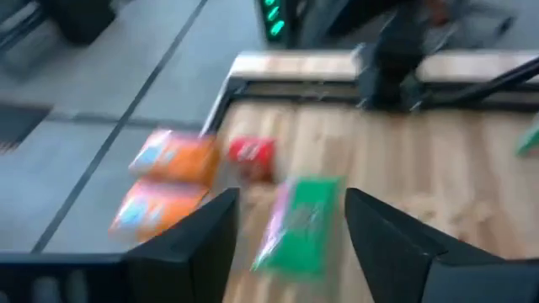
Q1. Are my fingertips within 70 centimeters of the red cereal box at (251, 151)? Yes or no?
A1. Yes.

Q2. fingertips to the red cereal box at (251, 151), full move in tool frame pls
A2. Left: 4.3 centimeters; down: 8.7 centimeters; forward: 31.0 centimeters.

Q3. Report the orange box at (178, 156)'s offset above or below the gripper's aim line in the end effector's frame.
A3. Down: 2.2 centimeters.

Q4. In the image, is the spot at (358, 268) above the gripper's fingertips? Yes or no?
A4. No.

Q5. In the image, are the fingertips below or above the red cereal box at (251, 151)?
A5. Below.

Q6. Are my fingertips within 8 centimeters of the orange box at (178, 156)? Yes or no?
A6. No.

